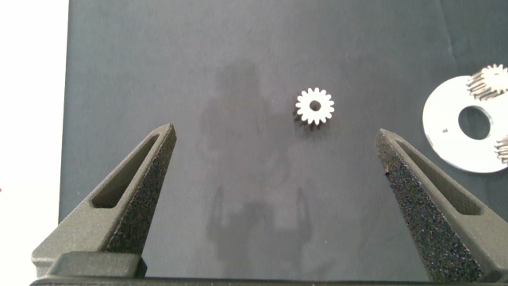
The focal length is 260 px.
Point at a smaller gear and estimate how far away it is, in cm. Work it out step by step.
Pixel: (487, 83)
Endpoints: (487, 66), (487, 99)
Apparent span = 99 - 66 = 33 px
Real span ~ 4.5 cm
Distance from the camera = focal length * real span / apparent span = 260 * 4.5 / 33 = 35.5 cm
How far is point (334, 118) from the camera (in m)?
0.366
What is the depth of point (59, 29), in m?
0.397
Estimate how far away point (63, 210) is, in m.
0.343
